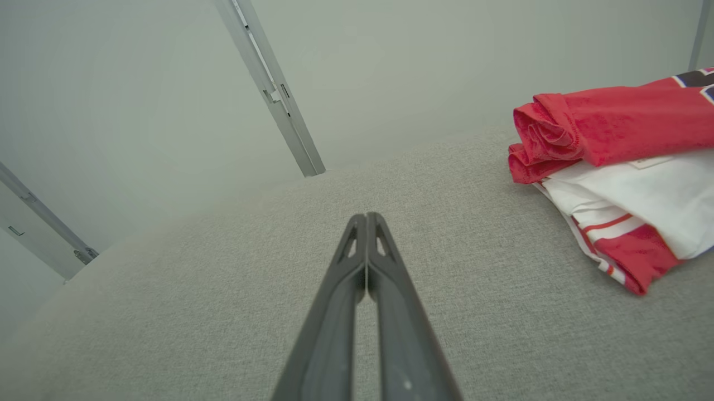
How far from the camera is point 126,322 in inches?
12.59

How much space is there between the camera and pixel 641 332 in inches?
6.17

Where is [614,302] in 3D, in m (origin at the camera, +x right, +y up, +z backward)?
(0.166, -0.066, -0.173)

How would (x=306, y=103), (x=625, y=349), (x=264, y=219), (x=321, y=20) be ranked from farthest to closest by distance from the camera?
1. (x=306, y=103)
2. (x=321, y=20)
3. (x=264, y=219)
4. (x=625, y=349)

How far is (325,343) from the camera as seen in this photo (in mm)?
59

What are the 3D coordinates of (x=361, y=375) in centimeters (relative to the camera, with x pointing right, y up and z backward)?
(0.2, -12.2, -19.0)

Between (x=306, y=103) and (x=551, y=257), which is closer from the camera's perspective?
(x=551, y=257)

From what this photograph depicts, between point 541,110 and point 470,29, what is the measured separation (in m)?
0.456

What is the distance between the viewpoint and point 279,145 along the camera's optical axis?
0.796 metres

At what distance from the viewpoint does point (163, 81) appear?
0.711m

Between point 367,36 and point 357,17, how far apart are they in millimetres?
45

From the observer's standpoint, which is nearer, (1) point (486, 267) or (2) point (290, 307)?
(1) point (486, 267)

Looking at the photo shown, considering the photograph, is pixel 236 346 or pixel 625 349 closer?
pixel 625 349

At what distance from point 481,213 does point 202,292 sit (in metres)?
0.318

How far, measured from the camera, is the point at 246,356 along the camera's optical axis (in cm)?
23.1

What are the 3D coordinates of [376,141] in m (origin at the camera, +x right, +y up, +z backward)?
(0.051, 0.165, -0.770)

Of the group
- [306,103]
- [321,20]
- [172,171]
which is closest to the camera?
[321,20]

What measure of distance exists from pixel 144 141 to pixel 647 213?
107.4 cm

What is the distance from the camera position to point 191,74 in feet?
2.292

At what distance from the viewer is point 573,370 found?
0.510ft

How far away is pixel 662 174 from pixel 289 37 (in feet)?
2.273

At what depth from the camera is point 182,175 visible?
2.864 feet

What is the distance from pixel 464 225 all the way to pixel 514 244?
0.046 m
